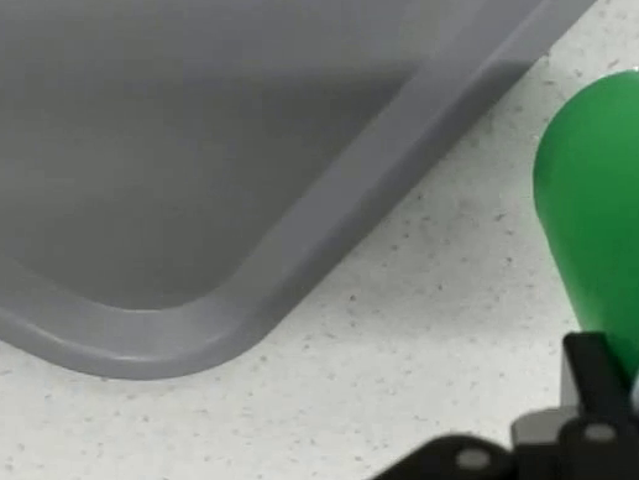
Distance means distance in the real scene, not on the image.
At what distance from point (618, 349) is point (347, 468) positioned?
0.856ft

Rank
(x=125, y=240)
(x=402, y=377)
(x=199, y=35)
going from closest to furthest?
(x=199, y=35) → (x=125, y=240) → (x=402, y=377)

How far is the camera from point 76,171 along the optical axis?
306 millimetres

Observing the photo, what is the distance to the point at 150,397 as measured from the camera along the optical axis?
0.366 meters

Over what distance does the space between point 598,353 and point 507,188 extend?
174mm

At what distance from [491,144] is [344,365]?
0.362 ft

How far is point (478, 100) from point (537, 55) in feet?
0.074

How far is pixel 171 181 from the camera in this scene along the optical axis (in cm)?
30.9

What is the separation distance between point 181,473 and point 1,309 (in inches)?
4.42

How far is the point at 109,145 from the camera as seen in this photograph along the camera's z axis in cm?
30.2

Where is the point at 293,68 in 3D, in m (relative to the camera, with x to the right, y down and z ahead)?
(-0.007, -0.053, 0.289)

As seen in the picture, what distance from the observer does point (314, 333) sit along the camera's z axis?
1.151 ft

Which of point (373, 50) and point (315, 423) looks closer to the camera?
point (373, 50)

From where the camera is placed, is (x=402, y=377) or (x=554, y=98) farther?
(x=402, y=377)

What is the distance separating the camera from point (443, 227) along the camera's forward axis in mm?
326

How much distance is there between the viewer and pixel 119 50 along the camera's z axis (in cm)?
28.4

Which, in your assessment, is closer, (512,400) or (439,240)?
(439,240)

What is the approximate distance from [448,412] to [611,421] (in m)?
0.262

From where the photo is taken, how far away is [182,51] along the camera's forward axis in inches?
11.21

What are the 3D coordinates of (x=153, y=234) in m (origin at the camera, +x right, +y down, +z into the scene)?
(-0.056, -0.001, 0.321)

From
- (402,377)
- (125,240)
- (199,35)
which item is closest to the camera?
(199,35)

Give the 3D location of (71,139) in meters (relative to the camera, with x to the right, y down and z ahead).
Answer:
(-0.076, -0.031, 0.300)

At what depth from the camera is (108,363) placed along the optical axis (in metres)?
0.332
